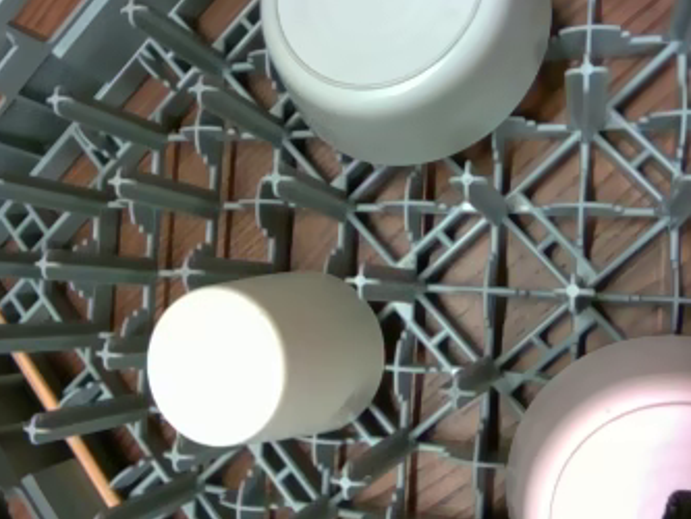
the cup width (centimeters) = 6.0
the cup distance to camera (centimeters) = 23.1
